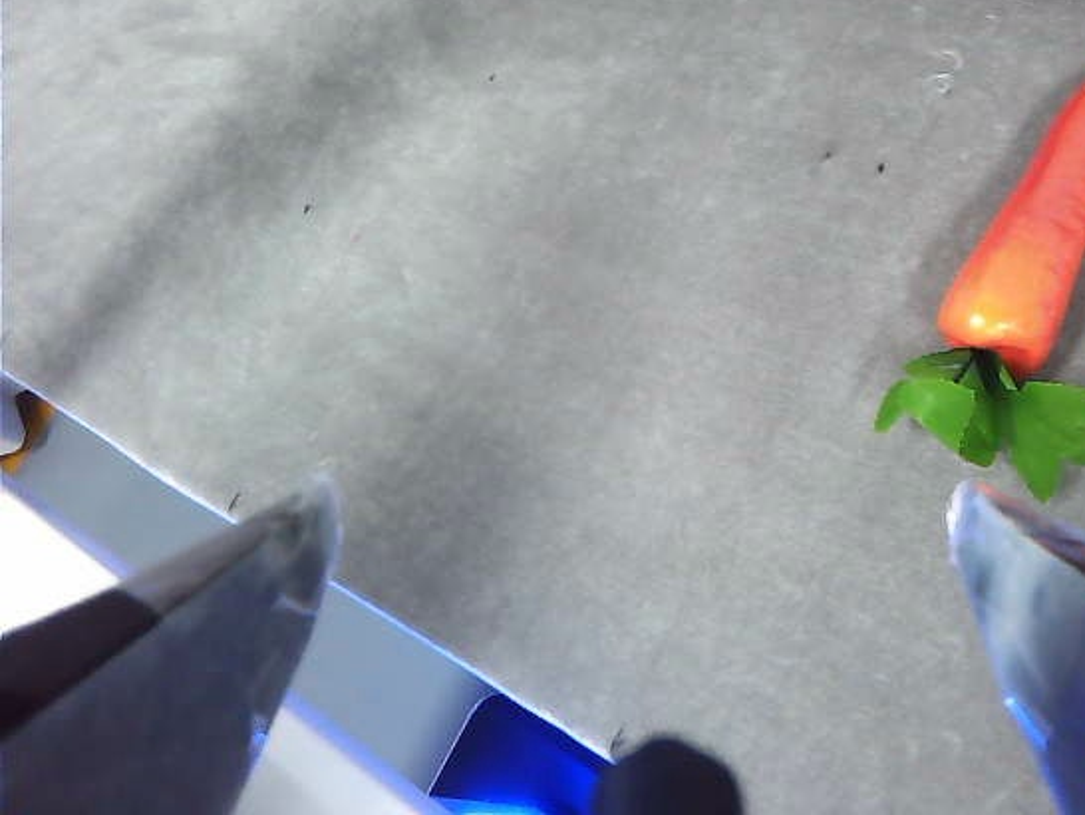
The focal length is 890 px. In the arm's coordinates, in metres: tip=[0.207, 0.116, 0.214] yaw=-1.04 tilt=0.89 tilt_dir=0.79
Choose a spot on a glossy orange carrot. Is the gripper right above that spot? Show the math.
Glossy orange carrot: at (1040, 227)
Going straight down, the gripper lands at: (821, 680)
Offset right in the image ≈ 0.092 m
Offset up in the image ≈ 0.142 m
Image right, in the arm's axes = (cos(yaw), sin(yaw)) = (cos(-1.04), sin(-1.04)) = (0.506, -0.862)
Image up, in the arm's axes = (-sin(yaw), cos(yaw)) = (0.862, 0.506)
Move = offset right × image right + offset up × image up = 0.092 × (0.506, -0.862) + 0.142 × (0.862, 0.506) = (0.169, -0.007) m
Target = tip + move = (0.207, 0.116) + (0.169, -0.007) = (0.376, 0.109) m
Distance to move = √(0.169² + (-0.007)²) = 0.169 m
Lined up (within 0.02 m)? 0.169 ≥ 0.02, so no
